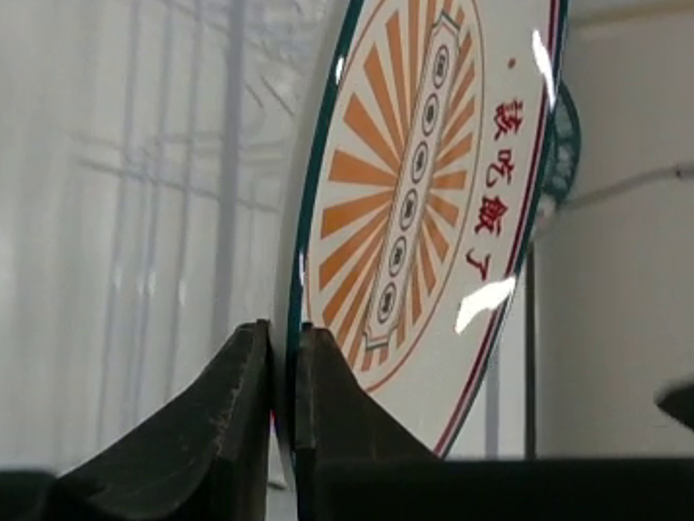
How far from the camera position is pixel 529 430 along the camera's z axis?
1.138 metres

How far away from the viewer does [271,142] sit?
0.533 metres

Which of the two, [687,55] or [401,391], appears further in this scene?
[687,55]

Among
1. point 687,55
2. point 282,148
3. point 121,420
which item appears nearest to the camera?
point 121,420

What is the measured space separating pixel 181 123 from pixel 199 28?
6.5cm

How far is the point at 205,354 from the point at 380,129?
1.077ft

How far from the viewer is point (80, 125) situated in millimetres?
394

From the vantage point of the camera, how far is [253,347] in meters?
0.125

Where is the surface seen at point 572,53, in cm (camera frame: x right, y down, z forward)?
(34.6, -31.9, 117.4)

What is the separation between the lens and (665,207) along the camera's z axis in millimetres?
1089

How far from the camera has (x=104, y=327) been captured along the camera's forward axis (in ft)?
1.332

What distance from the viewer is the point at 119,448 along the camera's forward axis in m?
0.084

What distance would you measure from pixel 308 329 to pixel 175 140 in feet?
1.129

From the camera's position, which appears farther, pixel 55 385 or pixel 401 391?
pixel 55 385

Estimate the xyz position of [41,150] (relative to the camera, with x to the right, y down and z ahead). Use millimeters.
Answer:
(-153, -55, 374)

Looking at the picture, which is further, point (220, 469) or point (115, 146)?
point (115, 146)

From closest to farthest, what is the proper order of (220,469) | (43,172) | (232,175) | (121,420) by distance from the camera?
(220,469), (43,172), (121,420), (232,175)

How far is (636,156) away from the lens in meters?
1.116

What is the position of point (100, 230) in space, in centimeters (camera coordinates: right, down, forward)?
(-13.3, -1.6, 40.4)

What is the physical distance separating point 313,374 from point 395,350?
0.091 metres

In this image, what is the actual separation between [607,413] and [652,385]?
0.074m

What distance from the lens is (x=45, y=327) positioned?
37.5 cm

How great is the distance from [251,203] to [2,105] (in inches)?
7.45
